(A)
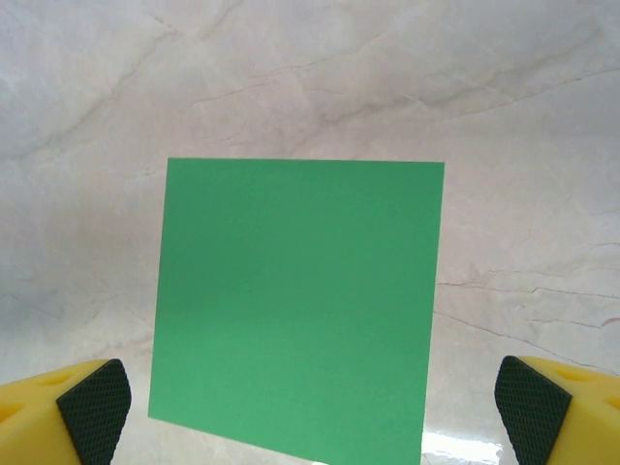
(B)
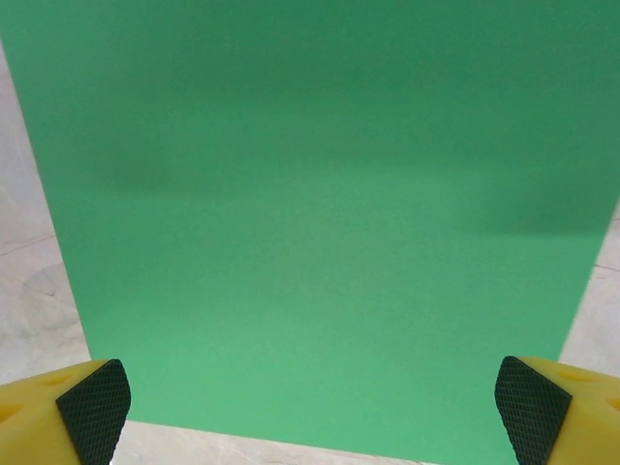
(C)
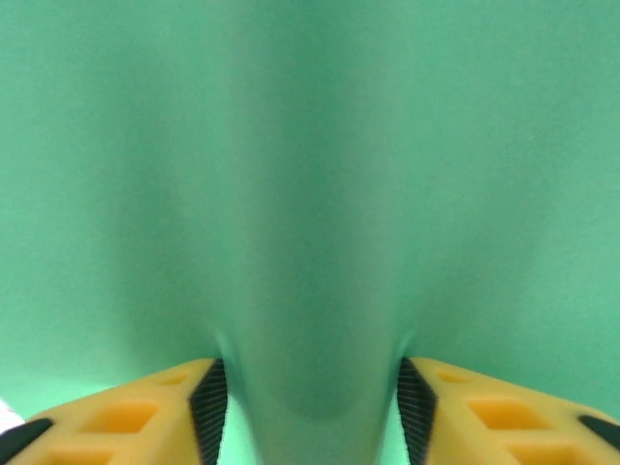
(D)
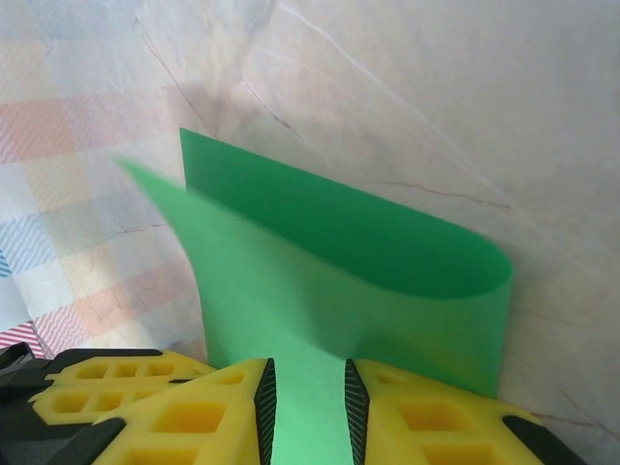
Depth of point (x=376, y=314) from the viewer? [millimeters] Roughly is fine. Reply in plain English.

Looks like 79 millimetres.

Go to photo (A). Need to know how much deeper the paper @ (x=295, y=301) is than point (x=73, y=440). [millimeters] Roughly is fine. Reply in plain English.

The paper @ (x=295, y=301) is farther by 171 millimetres.

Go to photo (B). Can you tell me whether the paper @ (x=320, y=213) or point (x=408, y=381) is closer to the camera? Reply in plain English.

Going with the paper @ (x=320, y=213).

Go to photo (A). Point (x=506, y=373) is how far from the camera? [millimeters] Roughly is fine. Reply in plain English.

Somewhere near 88 millimetres.

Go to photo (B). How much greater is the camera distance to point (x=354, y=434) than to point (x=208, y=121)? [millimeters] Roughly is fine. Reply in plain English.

Point (x=354, y=434) is 48 millimetres farther back.

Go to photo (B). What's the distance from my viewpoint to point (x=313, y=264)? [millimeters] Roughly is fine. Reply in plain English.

Roughly 135 millimetres.

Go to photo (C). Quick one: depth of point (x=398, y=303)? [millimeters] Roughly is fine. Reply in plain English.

Roughly 81 millimetres.

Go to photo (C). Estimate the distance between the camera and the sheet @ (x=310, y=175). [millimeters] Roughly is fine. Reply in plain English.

Somewhere near 68 millimetres.

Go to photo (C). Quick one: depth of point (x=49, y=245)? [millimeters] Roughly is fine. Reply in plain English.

Looks like 77 millimetres.

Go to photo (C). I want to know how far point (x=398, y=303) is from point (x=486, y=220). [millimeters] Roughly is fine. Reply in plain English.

About 25 millimetres, straight-line.

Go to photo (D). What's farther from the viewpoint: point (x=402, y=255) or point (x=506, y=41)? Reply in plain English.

Point (x=402, y=255) is further.

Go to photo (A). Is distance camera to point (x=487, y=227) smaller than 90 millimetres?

No

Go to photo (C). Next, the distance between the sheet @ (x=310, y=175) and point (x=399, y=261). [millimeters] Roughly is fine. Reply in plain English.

Around 26 millimetres.

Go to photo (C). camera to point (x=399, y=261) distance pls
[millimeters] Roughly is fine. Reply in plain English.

Point (x=399, y=261) sits about 77 millimetres away.

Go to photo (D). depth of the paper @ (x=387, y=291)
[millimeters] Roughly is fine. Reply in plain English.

It's 75 millimetres away.

